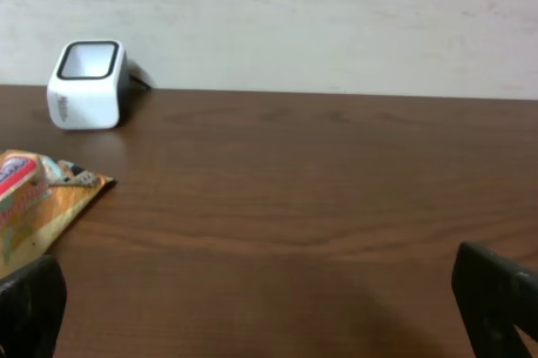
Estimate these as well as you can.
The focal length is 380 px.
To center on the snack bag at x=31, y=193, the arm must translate left.
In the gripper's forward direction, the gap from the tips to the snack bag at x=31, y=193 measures 19.1 cm.
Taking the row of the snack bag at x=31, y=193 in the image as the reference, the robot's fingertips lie below it.
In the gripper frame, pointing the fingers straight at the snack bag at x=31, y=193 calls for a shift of 17.9 cm left and 9.1 cm down.
